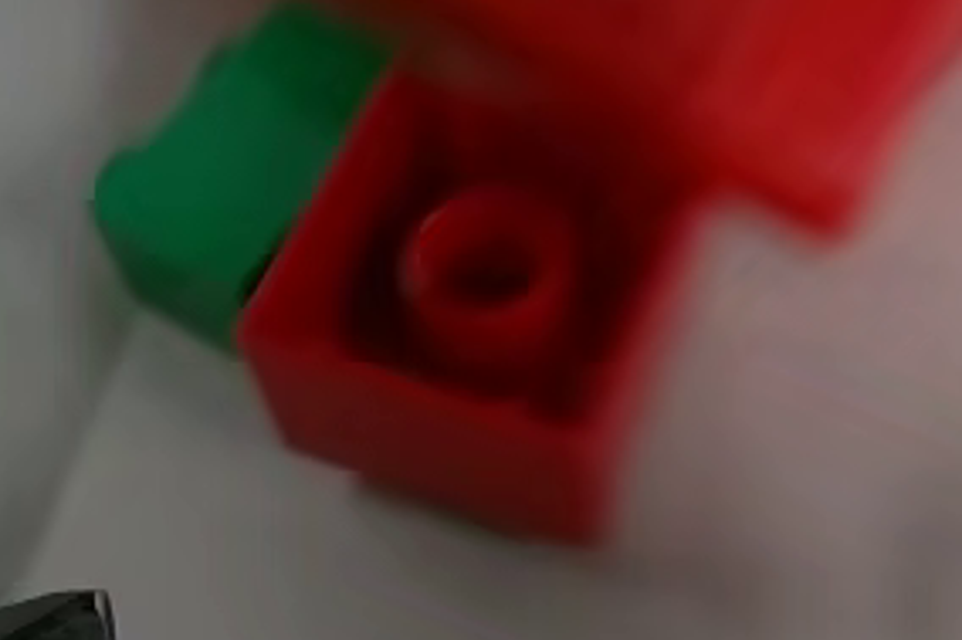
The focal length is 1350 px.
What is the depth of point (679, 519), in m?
0.130
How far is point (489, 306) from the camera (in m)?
0.111
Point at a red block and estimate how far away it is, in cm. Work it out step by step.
Position in the image: (448, 336)
Endpoints: (285, 244), (651, 368)
Apparent size = √((651 - 285)² + (368 - 244)²) = 386 px
Actual size ≈ 3.2 cm
Distance = focal length · actual size / apparent size = 1350 · 3.2 / 386 = 11.2 cm
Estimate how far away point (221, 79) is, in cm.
12.7
